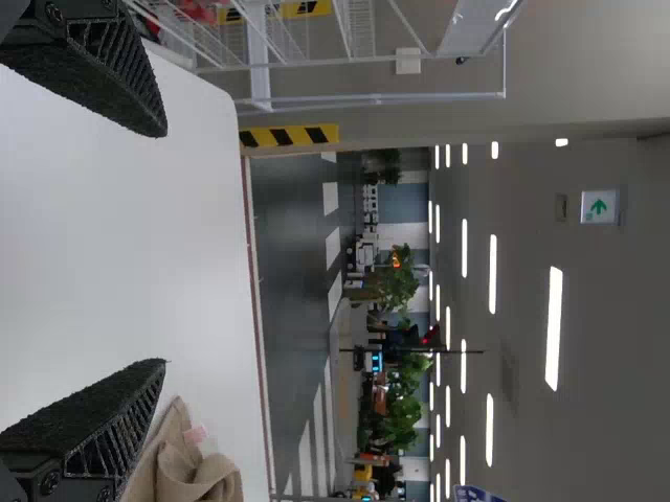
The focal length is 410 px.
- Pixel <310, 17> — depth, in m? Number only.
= 2.05
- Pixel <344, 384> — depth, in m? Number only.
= 8.13
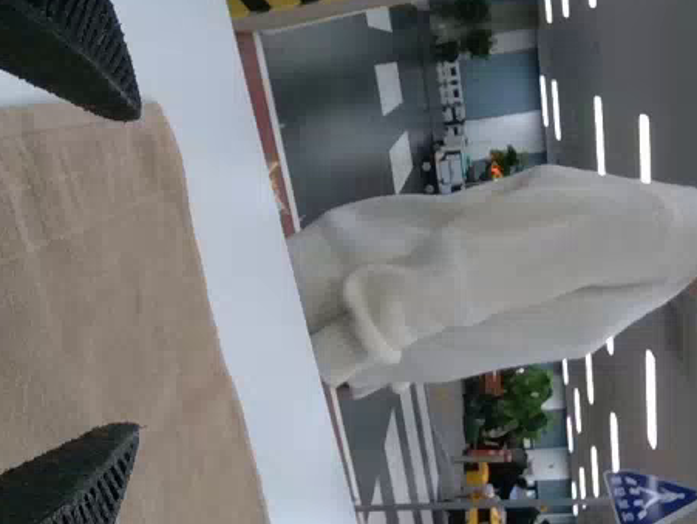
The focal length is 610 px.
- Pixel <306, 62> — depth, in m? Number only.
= 3.93
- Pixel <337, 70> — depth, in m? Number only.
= 4.74
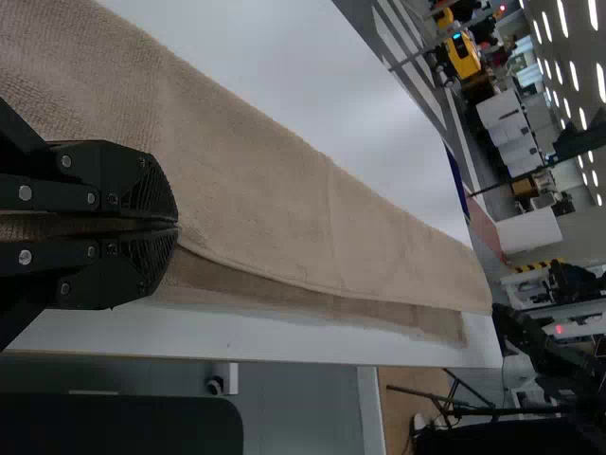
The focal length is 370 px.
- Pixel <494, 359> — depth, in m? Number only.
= 0.73
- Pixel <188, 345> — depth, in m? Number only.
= 0.22
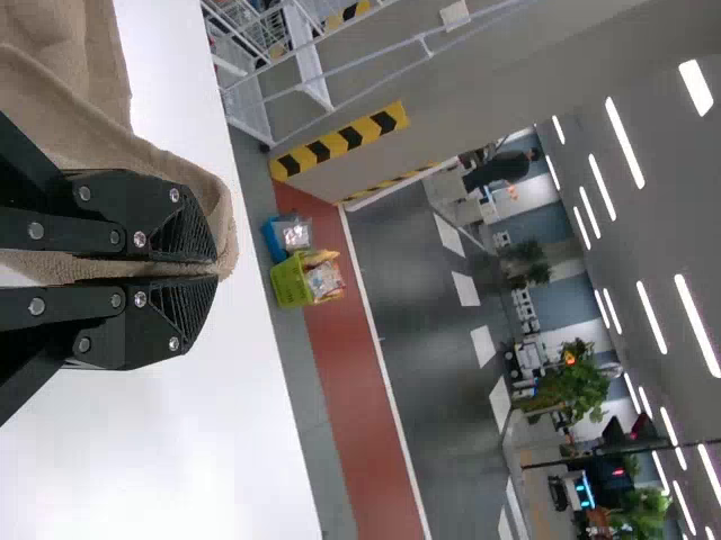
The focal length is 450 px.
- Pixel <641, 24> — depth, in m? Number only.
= 1.92
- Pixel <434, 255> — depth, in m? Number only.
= 5.80
